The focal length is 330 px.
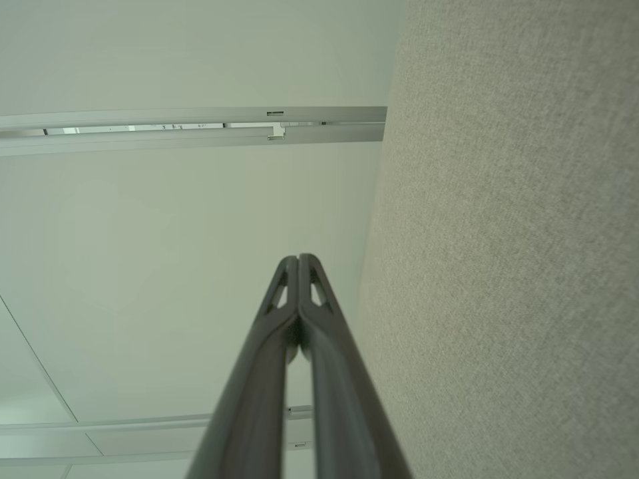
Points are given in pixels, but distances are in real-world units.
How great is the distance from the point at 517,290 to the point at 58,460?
1662mm

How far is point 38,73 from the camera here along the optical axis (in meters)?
0.533

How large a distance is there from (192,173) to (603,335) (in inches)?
26.34

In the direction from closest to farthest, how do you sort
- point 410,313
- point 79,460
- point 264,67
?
point 410,313
point 264,67
point 79,460

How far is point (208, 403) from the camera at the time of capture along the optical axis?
41.25 inches

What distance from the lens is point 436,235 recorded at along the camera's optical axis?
25.6 centimetres

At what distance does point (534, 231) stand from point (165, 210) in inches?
27.07

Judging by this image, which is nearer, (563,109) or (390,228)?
(563,109)

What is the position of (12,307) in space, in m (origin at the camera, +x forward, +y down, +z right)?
(0.767, 0.179, -0.807)

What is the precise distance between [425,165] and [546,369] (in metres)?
0.164

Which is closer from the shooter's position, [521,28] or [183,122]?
[521,28]

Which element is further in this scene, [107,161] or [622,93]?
[107,161]

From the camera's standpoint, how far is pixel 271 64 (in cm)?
58.4

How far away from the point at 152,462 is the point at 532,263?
1.474 m

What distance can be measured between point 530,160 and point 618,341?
8.6 cm

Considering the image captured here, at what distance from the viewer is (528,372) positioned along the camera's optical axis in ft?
0.575

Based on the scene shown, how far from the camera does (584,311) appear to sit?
0.473 ft

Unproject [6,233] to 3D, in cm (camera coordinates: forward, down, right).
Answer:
(66.6, -1.4, -71.8)

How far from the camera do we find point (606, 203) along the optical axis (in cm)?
13.4

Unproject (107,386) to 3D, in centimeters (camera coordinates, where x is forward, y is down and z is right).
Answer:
(95.0, 46.3, -66.2)

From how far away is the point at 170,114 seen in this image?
0.598 meters

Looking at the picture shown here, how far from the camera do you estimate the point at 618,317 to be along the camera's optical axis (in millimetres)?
131

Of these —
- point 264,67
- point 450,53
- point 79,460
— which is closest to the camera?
point 450,53
